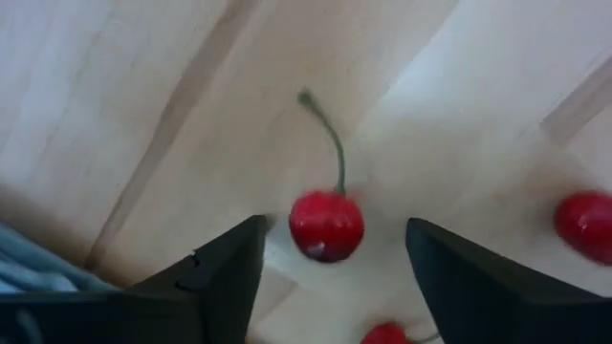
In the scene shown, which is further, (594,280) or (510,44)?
(594,280)

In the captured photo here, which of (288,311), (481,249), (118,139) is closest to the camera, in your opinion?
(481,249)

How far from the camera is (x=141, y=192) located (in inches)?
4.19

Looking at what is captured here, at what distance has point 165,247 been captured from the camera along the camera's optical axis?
0.377ft

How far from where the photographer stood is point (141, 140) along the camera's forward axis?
10.0 centimetres

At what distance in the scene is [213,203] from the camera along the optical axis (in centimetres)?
10.7

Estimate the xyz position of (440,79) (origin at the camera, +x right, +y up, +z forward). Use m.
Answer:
(0.039, 0.028, 0.091)

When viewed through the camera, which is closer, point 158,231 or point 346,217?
point 346,217

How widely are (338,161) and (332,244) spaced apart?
0.087 ft

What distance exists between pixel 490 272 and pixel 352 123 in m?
0.054

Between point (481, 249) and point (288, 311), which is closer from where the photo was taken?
point (481, 249)

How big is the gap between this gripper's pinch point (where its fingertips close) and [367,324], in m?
0.048

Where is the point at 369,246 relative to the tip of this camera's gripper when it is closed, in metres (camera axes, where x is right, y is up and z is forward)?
(0.012, -0.007, 0.003)

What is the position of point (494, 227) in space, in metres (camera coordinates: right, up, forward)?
(0.066, -0.019, 0.108)

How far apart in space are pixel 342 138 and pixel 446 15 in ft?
0.145

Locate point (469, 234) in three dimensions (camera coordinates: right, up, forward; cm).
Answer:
(5.7, -2.1, 11.0)

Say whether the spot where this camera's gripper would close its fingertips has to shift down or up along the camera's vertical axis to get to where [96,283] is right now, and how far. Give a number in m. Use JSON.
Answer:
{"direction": "down", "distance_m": 0.020}

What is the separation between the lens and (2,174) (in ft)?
0.345

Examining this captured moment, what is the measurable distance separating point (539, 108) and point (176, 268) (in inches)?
4.33

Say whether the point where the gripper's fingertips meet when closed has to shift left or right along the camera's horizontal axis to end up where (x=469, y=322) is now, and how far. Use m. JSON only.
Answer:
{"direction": "right", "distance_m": 0.028}

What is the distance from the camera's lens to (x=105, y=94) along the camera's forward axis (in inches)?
3.71

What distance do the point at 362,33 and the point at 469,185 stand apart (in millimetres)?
60

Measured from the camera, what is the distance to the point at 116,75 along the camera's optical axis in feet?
0.302

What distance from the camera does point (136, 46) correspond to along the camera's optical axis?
89 millimetres

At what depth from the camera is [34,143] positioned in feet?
0.330

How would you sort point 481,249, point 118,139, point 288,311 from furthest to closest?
1. point 288,311
2. point 118,139
3. point 481,249

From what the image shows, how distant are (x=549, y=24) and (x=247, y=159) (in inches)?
3.75
